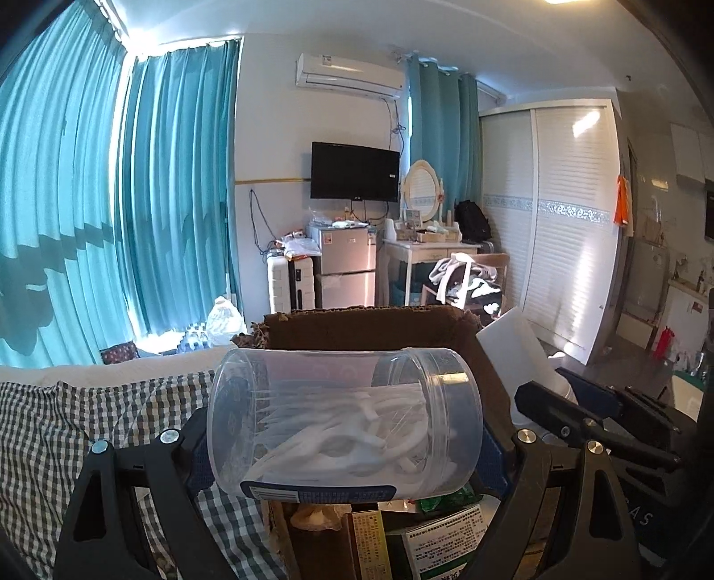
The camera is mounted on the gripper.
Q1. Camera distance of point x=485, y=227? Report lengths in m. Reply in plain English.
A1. In camera coordinates, point x=485, y=227 has a depth of 2.30 m.

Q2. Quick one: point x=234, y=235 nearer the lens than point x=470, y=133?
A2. yes

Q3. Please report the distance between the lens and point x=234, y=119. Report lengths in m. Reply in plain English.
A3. Point x=234, y=119 is at a depth of 1.54 m.

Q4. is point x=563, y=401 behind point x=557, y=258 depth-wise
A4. no

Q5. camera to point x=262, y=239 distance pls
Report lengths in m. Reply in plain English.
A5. Point x=262, y=239 has a depth from the camera of 1.93 m.

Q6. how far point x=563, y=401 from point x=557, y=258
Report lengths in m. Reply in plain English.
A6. The vector from point x=563, y=401 to point x=557, y=258 has a length of 2.37 m.

